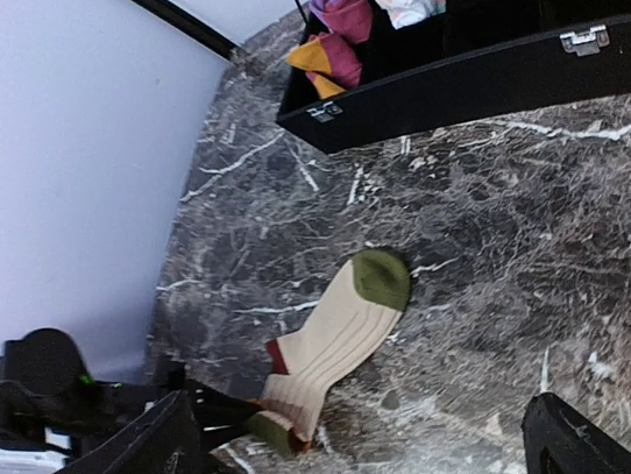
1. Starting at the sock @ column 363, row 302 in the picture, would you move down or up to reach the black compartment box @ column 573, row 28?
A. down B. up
B
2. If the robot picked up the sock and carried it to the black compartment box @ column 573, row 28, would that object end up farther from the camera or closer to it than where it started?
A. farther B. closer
B
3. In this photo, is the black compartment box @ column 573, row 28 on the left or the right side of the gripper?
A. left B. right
B
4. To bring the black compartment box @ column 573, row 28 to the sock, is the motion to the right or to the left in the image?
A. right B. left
B
